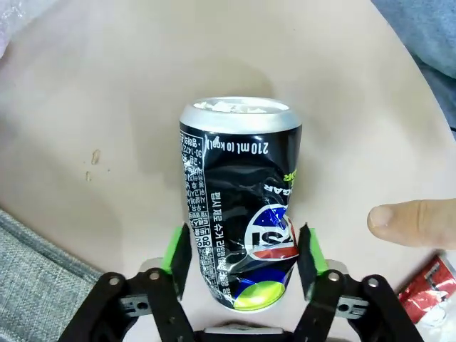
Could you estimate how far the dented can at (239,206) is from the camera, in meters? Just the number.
0.108
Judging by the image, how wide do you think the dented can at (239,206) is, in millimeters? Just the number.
45
